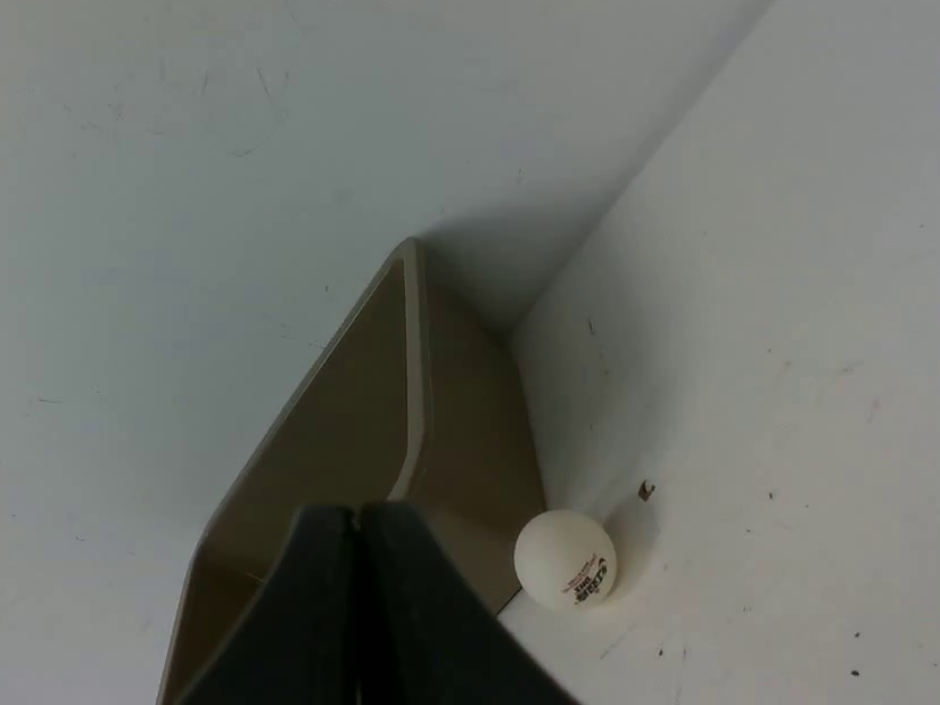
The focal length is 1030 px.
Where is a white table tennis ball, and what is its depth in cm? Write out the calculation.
Pixel: (565, 558)
Opposite edges: (514, 560), (616, 560)
Size in the image = 616 - 514 = 102 px
Real size ~ 4.0 cm
Distance from the camera = focal length * real size / size in the image = 1030 * 4.0 / 102 = 40.4 cm
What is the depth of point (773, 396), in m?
0.388
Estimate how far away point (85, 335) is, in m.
0.657
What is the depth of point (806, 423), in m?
0.366
